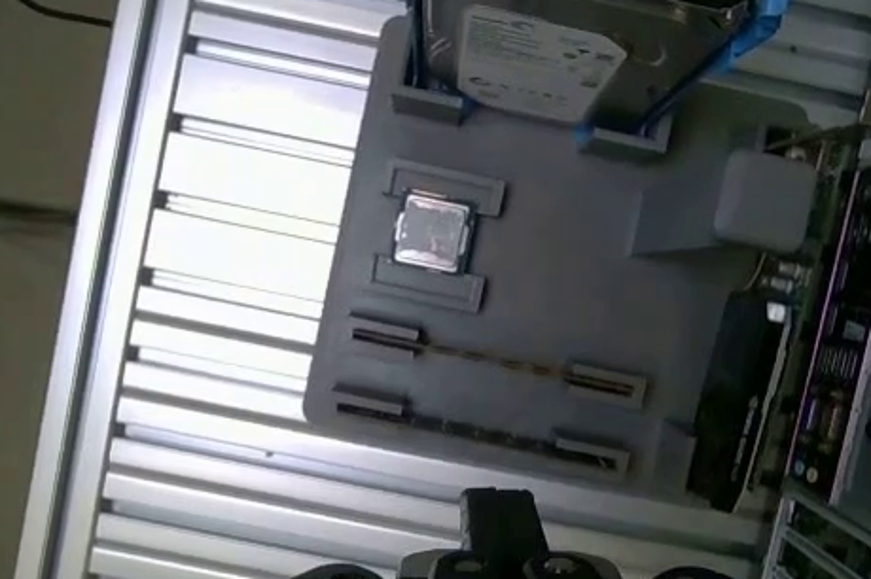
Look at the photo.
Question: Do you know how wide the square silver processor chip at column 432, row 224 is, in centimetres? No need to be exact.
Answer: 4

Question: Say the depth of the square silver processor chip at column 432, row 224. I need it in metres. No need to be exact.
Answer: 0.36

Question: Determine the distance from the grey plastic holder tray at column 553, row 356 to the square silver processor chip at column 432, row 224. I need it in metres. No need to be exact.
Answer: 0.09

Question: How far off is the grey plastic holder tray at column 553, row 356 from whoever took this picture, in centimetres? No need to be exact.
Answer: 37

